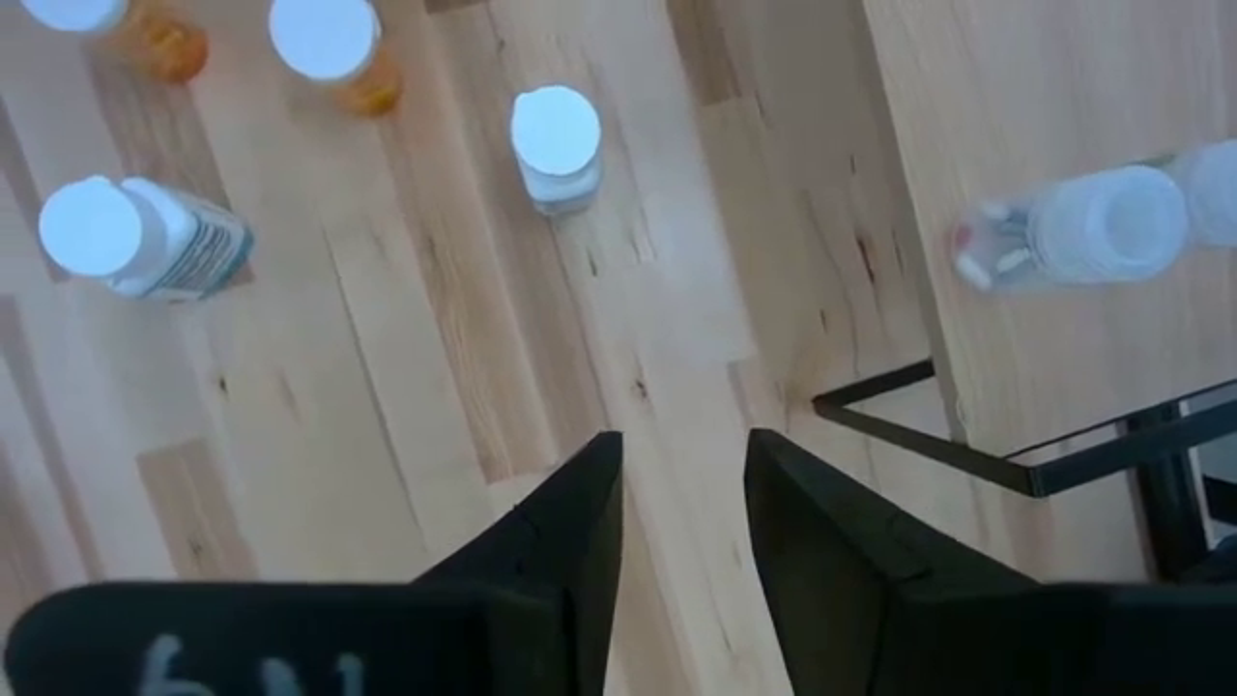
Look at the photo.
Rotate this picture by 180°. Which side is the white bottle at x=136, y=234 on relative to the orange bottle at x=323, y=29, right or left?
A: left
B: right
B: right
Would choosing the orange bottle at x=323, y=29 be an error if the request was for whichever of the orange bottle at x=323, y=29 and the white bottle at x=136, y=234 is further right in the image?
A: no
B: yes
A: no
